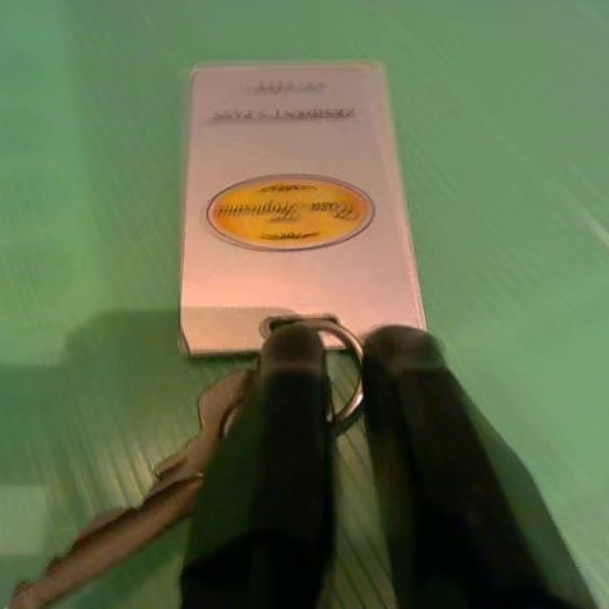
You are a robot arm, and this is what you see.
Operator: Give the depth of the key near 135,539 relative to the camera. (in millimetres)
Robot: 87 millimetres
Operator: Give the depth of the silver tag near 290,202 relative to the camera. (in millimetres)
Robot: 114 millimetres
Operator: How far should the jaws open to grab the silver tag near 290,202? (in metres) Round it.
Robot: 0.05 metres
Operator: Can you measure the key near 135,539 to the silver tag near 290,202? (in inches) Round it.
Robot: 3 inches
